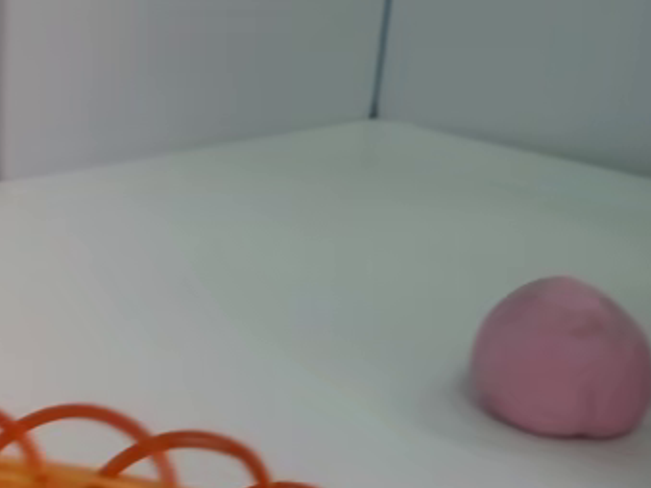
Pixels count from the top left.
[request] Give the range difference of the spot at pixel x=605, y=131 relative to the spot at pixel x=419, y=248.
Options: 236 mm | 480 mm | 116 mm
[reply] 236 mm
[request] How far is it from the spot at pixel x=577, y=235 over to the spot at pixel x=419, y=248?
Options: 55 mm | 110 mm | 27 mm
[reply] 110 mm
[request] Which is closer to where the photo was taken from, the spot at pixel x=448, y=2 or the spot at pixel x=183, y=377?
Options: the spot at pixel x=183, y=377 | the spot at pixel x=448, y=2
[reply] the spot at pixel x=183, y=377
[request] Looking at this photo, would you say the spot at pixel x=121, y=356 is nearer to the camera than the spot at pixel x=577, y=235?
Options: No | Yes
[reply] Yes
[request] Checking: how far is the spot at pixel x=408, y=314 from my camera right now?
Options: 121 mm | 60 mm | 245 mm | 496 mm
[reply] 496 mm
